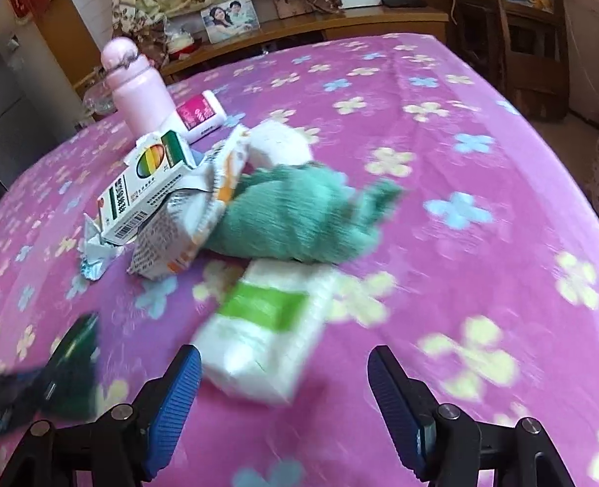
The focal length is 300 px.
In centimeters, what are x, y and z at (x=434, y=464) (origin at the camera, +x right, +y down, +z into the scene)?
(3.6, 5.5, 5.7)

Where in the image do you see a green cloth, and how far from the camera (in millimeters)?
(302, 220), 147 millimeters

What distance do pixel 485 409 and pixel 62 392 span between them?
0.778 ft

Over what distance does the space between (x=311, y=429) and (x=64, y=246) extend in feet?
1.153

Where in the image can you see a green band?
[263,306]

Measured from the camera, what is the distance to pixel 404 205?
0.199 meters

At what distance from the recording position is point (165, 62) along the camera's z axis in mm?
1169

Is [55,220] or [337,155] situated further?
[55,220]

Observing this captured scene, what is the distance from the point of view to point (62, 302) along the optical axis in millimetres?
227

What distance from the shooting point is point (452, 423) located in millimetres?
64

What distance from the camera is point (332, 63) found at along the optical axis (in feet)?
1.413

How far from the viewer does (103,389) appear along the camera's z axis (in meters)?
0.157

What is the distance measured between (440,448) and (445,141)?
0.804 ft

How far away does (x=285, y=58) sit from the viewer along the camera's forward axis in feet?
1.688

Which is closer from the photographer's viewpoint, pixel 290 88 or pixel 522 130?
pixel 522 130

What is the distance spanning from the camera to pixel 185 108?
0.315 meters

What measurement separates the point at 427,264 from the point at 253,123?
263 millimetres

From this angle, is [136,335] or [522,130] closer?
[136,335]

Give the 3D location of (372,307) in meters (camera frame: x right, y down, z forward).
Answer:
(0.039, 0.033, 0.157)
